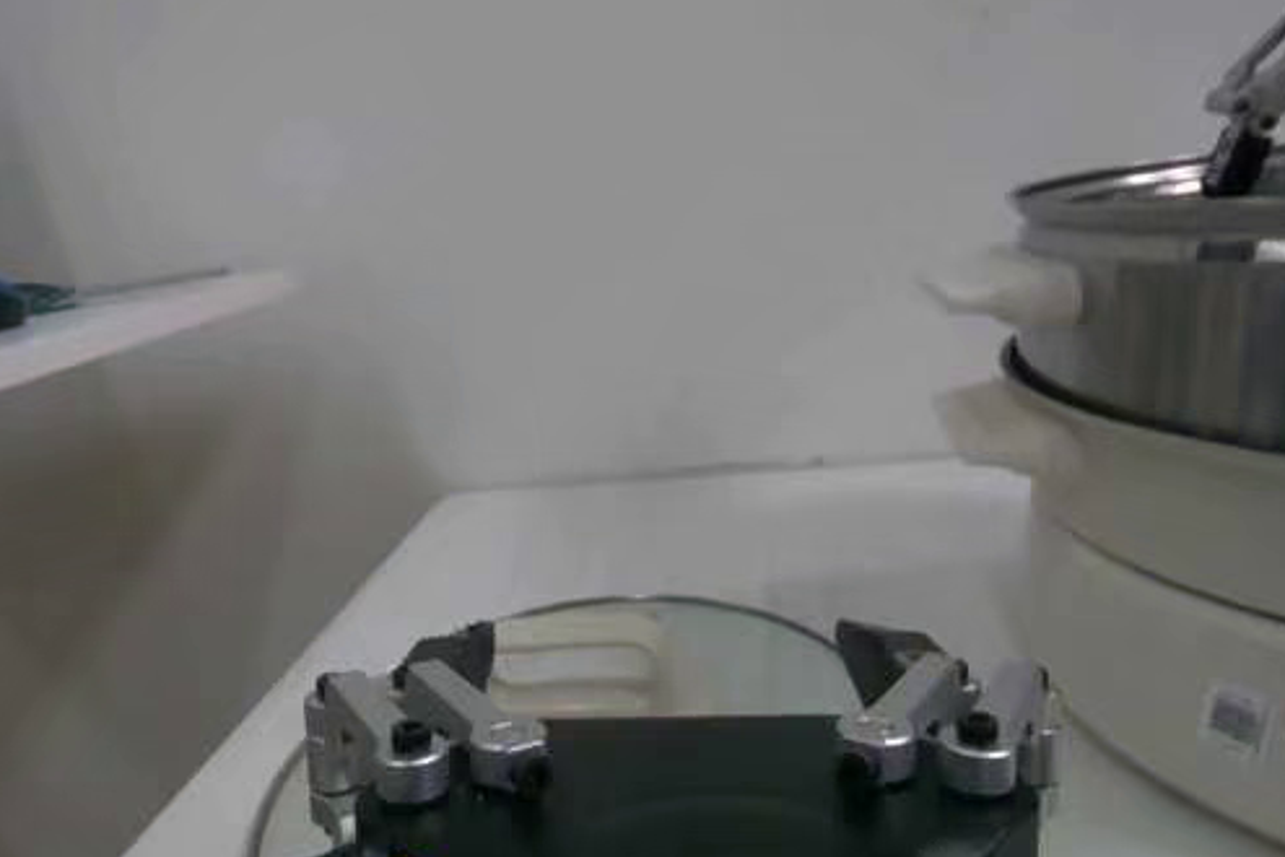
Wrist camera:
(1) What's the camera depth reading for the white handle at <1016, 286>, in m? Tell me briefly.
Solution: From the lens, the white handle at <1016, 286> is about 0.307 metres away.
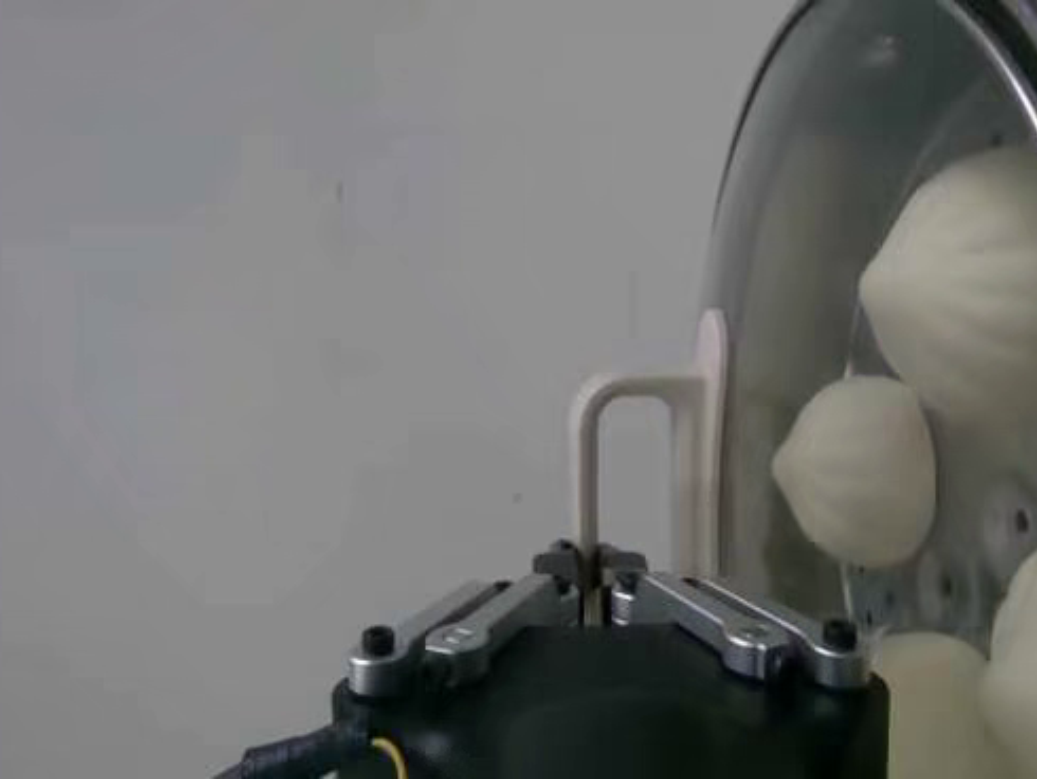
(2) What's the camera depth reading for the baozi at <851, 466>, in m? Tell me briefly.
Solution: From the lens, the baozi at <851, 466> is about 0.257 metres away.
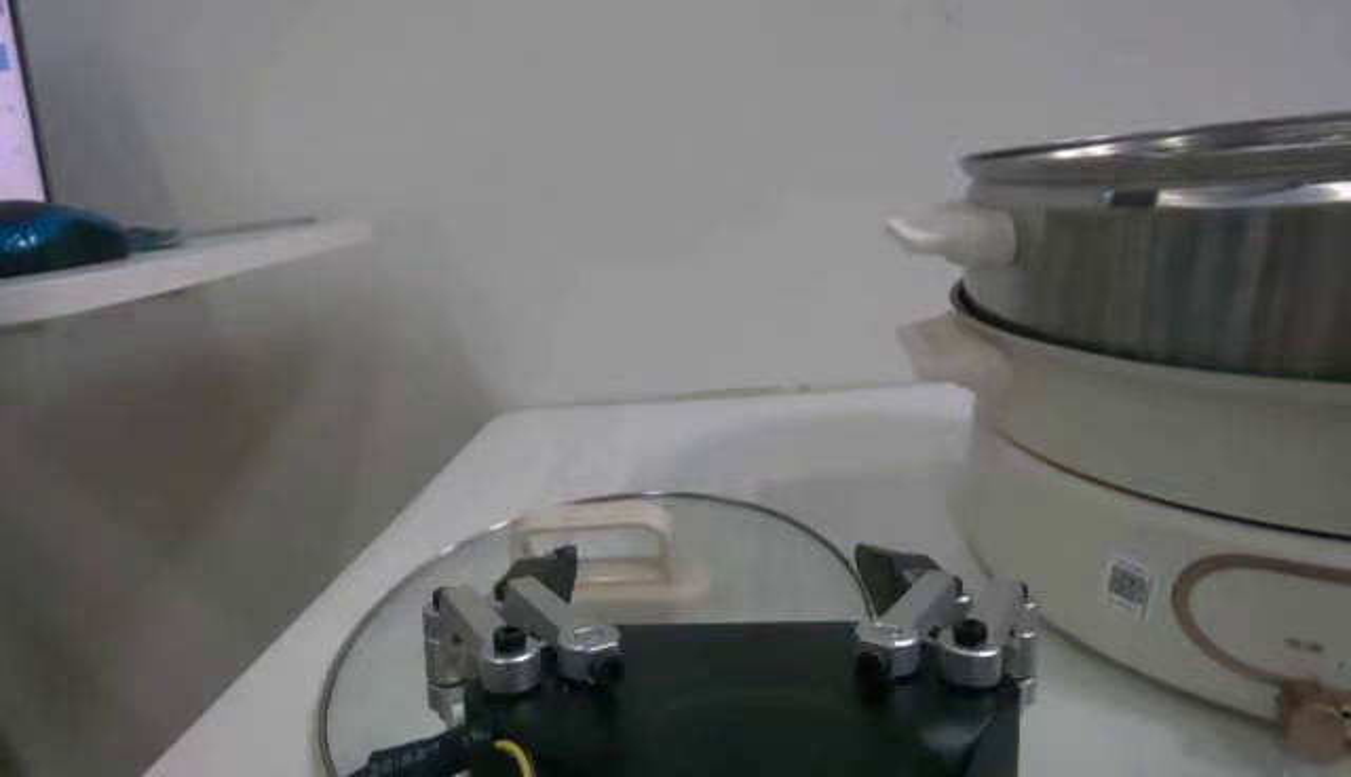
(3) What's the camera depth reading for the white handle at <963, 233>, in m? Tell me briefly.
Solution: From the lens, the white handle at <963, 233> is about 0.302 metres away.
